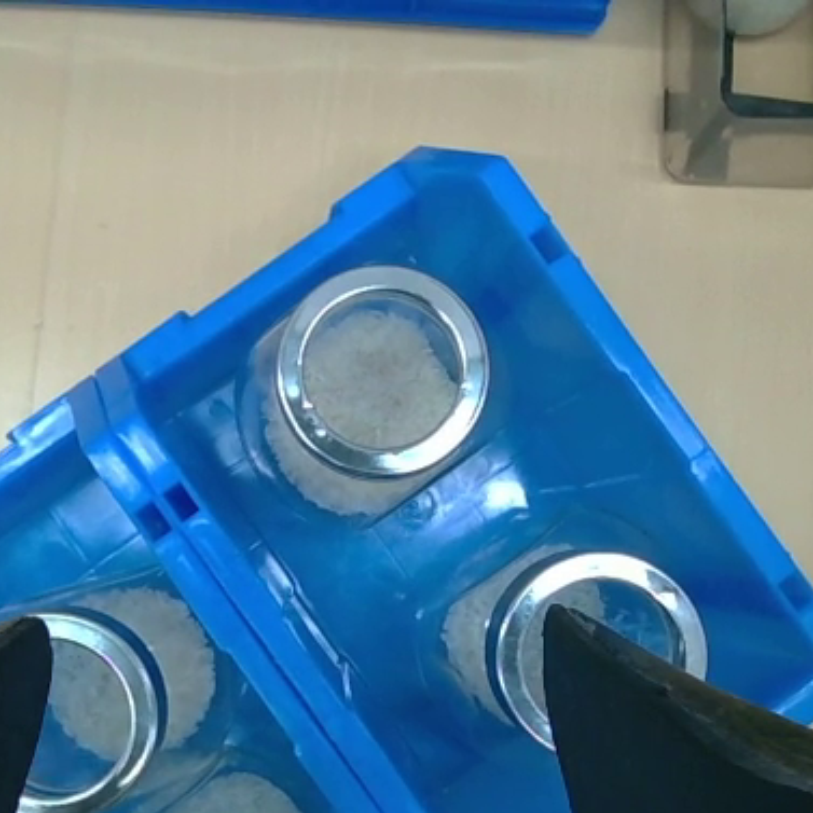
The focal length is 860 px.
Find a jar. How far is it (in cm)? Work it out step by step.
Location: (365, 389)
Opposite edges: (291, 314), (438, 469)
Span in the image = sqrt((438 - 291)^2 + (469 - 314)^2) = 214 px
True span ≈ 6.7 cm
Depth = focal length * true span / span in the image = 860 * 6.7 / 214 = 26.9 cm
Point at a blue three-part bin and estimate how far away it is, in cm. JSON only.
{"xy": [354, 572], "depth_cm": 37.5}
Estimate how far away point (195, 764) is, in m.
0.355
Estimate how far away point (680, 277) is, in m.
0.381
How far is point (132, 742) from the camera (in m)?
0.266
